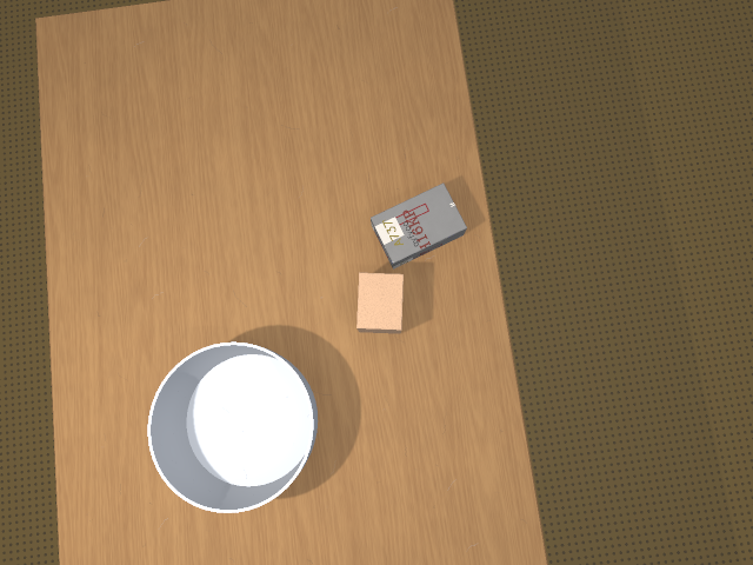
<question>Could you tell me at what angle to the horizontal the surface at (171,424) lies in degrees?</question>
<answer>85</answer>
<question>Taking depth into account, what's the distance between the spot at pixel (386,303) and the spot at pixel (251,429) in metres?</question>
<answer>0.23</answer>
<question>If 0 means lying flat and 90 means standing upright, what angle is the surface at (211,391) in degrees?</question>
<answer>0</answer>
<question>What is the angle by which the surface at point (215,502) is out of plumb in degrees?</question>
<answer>2</answer>
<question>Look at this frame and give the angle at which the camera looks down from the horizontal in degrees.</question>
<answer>81</answer>
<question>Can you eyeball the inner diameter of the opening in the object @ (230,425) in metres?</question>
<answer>0.17</answer>
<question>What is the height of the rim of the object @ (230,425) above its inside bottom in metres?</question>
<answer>0.09</answer>
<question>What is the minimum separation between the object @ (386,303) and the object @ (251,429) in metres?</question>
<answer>0.08</answer>
